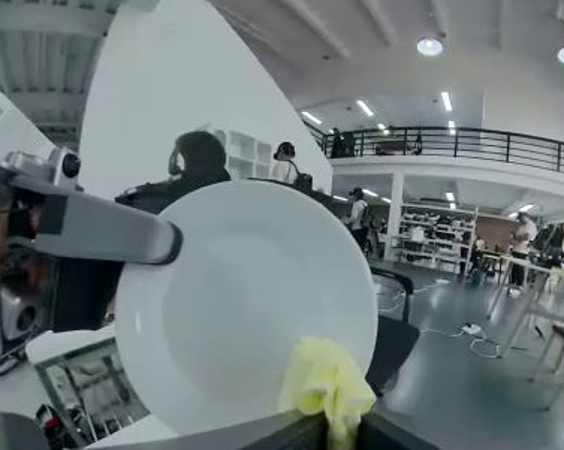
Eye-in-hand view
I'm wondering how far the plate located at (249, 299) is from point (412, 168).
A: 203.7 centimetres
B: 349.8 centimetres
C: 600.9 centimetres
C
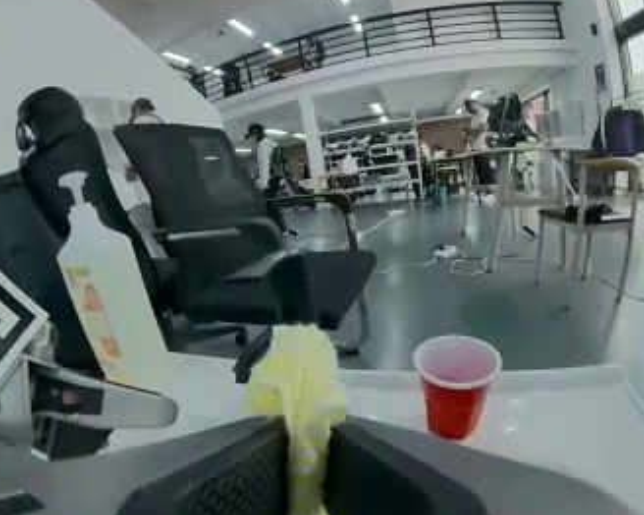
I'm wondering how far the office chairs located at (218, 227) is from point (529, 321).
A: 132.3 centimetres
B: 47.3 centimetres
C: 221.3 centimetres
D: 79.1 centimetres
A
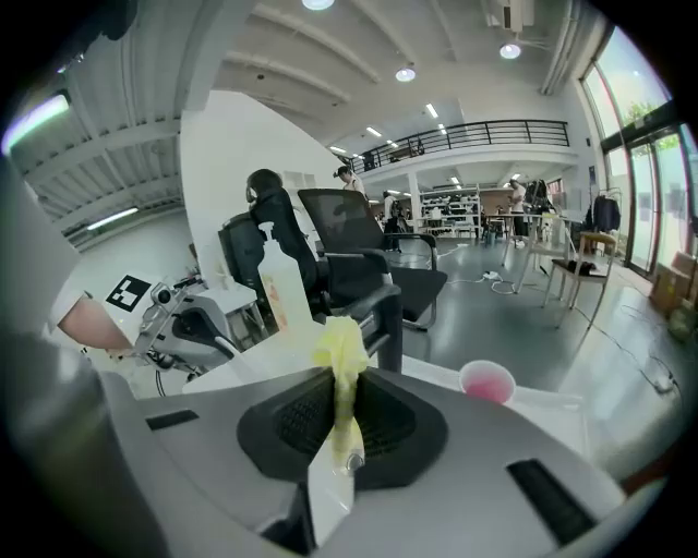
I'm wondering how far point (308, 312) is from the yellow cloth located at (340, 360).
A: 32.2 centimetres
B: 19.0 centimetres
C: 11.2 centimetres
D: 54.6 centimetres
A
